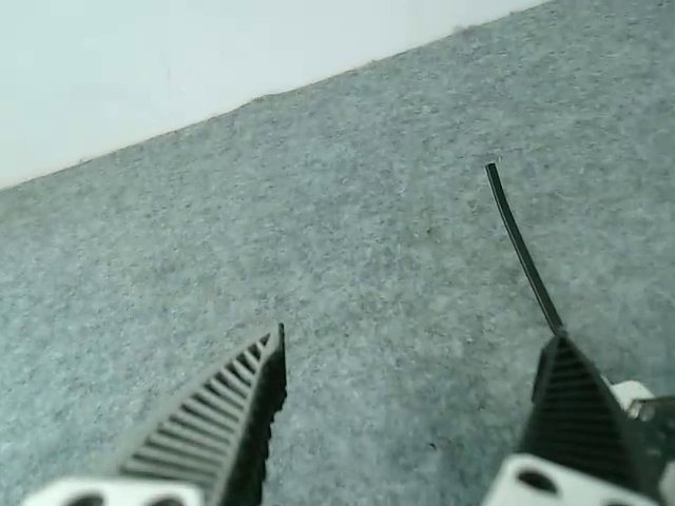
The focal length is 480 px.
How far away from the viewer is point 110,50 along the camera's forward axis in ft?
1.33

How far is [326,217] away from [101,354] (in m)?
0.16

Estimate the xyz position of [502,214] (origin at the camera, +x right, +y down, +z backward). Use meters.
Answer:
(0.094, -0.022, -0.267)

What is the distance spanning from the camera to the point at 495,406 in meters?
0.20

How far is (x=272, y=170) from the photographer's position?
36.7 centimetres

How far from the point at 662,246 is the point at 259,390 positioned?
0.21 metres

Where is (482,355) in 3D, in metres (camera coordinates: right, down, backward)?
(0.067, 0.046, -0.217)

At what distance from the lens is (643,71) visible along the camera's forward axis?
1.013ft

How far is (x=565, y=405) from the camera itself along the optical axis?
0.296 feet

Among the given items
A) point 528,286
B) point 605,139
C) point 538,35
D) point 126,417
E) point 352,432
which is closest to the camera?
point 352,432

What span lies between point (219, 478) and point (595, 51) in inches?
14.82

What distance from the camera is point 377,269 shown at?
270 mm

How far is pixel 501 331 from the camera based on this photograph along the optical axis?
22.1 centimetres

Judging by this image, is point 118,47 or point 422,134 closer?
point 422,134

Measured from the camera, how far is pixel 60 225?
16.28 inches

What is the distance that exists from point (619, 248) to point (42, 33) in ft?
1.47

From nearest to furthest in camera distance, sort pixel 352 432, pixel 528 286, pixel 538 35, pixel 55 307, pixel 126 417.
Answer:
1. pixel 352 432
2. pixel 528 286
3. pixel 126 417
4. pixel 55 307
5. pixel 538 35

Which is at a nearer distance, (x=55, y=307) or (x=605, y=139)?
(x=605, y=139)

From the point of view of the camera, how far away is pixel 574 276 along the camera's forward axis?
228mm

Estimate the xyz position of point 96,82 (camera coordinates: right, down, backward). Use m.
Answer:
(-0.212, -0.152, -0.423)

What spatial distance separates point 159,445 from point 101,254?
32.0 centimetres

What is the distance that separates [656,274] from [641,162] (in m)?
0.08

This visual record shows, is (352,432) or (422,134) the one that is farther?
(422,134)
